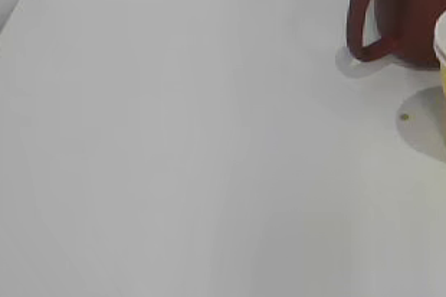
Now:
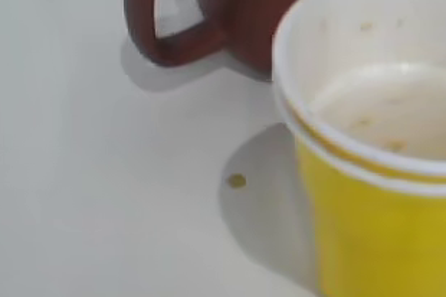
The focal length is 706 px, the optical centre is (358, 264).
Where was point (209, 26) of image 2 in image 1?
[387, 39]
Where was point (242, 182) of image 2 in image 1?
[407, 117]
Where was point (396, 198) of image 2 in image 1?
out of view
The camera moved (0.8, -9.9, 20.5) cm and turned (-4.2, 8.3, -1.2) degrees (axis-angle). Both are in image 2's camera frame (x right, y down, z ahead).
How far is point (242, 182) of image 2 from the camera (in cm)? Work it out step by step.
Same point in image 1: (407, 117)
Lens distortion: small
Without the rotation = (407, 117) rotated by (4.2, -8.3, 1.2) degrees = (308, 62)
Shift in y = 62 - 182 = -120 px
Pixels from centre = 62 - 264 = -202 px
Depth = (focal length * move down - pixels from centre * move ahead) / shift = (706 * (-9.9) - (-202) * 20.5) / (-120) = (-6989.4 - (-4141)) / (-120) = -2848.4 / (-120) = 23.7 cm
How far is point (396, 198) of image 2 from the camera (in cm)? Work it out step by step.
Same point in image 1: out of view, so can't triangulate
Depth by eye: about 14.7 cm
